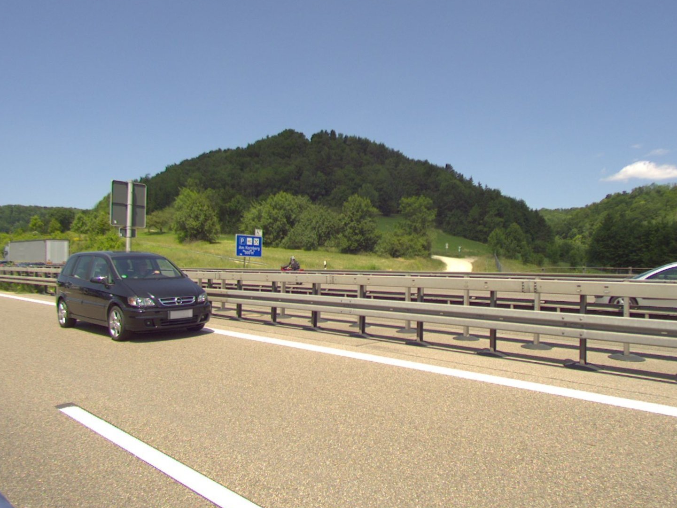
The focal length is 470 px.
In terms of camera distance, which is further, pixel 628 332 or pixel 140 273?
pixel 140 273

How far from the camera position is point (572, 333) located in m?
5.98

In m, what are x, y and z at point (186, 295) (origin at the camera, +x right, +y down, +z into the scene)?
(-3.06, 0.81, 9.52)

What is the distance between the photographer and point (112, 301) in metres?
8.57

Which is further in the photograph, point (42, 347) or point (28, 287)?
point (28, 287)

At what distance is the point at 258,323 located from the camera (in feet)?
37.3

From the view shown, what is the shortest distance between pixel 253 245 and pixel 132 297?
36.1m

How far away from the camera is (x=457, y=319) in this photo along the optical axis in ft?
23.4

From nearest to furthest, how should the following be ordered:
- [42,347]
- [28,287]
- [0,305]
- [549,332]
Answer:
1. [549,332]
2. [42,347]
3. [0,305]
4. [28,287]

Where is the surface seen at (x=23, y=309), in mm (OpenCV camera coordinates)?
(-9747, 1688, 14778)

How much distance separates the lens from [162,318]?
891 cm

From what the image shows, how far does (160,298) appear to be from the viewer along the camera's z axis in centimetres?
908

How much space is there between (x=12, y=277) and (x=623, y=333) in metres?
28.6

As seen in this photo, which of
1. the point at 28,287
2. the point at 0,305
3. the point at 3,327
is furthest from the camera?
the point at 28,287

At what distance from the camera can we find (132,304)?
29.0ft

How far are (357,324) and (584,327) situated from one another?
529 cm

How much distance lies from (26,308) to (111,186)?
15.6 feet

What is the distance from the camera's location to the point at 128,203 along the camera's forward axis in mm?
17288

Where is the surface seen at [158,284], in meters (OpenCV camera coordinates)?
(-3.51, 0.58, 9.26)

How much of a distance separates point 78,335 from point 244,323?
11.3 ft

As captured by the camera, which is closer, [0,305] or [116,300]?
[116,300]

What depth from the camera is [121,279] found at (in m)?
9.71

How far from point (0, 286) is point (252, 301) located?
22589mm
